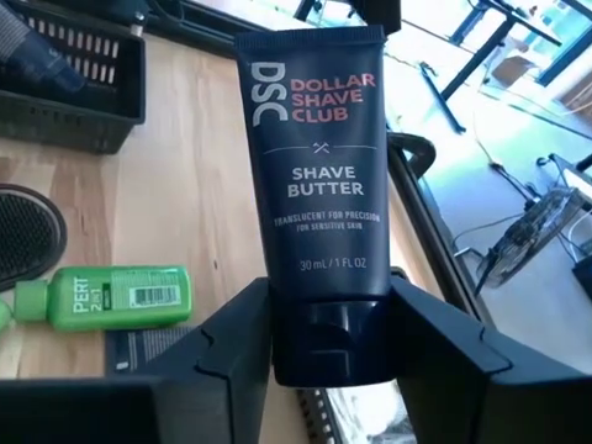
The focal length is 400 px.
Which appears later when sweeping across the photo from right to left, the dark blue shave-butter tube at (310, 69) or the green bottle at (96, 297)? The green bottle
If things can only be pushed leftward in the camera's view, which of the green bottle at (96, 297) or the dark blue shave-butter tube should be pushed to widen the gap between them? The green bottle
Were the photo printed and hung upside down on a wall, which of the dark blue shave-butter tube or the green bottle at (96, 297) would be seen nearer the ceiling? The green bottle
